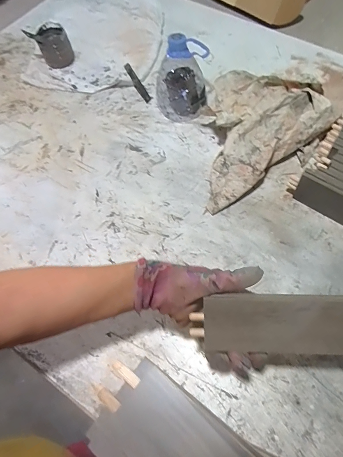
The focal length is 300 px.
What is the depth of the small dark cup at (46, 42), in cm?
65.3
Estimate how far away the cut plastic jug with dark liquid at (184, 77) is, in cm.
55.0
